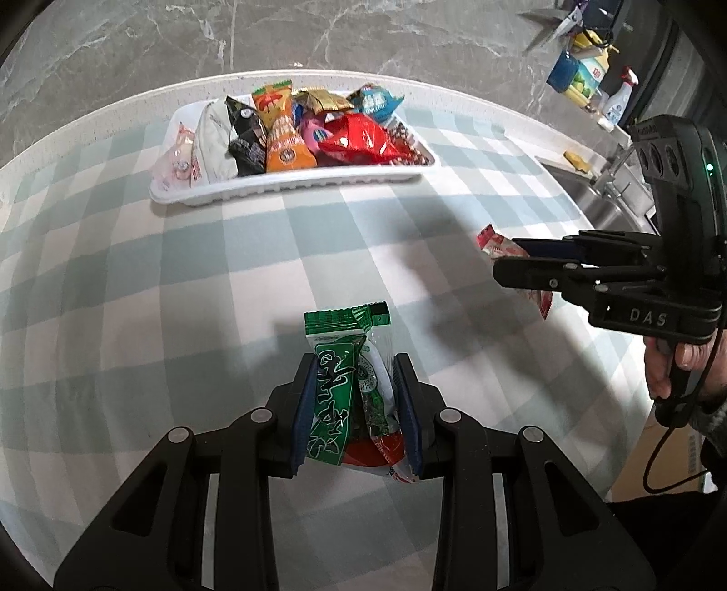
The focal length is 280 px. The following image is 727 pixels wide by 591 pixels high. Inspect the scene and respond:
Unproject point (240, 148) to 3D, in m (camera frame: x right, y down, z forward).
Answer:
(-0.094, -0.120, 0.198)

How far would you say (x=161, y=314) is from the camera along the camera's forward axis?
0.154m

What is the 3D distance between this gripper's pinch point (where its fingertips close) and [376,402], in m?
0.031

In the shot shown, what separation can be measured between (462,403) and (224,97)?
0.416 meters

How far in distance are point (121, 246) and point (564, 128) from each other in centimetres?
94.2

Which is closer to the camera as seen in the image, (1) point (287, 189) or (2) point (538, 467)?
(2) point (538, 467)

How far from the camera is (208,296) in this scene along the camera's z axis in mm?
169

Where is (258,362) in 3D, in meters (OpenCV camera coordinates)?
(-0.056, 0.042, 0.156)

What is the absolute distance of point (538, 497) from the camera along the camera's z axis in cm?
4.0

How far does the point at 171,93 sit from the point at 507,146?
0.564 metres

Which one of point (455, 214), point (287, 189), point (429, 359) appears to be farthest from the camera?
point (455, 214)

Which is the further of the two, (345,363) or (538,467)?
(345,363)

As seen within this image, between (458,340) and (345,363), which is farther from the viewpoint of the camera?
(458,340)

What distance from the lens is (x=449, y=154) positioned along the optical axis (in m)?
0.335

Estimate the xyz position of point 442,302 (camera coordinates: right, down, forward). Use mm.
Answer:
(69, 8, 206)

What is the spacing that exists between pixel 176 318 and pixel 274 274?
0.075m

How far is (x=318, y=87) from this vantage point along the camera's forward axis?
1.003 feet

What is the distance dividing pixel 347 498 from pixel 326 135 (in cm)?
29.5

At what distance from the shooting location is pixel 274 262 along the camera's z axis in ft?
0.632

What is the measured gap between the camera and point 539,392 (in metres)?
0.182

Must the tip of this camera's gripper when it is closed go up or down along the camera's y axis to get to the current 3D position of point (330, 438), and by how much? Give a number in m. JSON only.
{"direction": "down", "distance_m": 0.023}

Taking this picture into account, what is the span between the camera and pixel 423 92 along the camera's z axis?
1.164 ft

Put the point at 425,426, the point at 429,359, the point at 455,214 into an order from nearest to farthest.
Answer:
the point at 425,426 < the point at 429,359 < the point at 455,214

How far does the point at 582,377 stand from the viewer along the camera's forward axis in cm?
19.8

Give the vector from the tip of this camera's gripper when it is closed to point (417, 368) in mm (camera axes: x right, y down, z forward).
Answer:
(42, 15, 44)

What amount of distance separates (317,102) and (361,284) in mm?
203

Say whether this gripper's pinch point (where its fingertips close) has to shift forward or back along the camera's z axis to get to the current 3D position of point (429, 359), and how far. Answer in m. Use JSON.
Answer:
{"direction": "forward", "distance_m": 0.049}
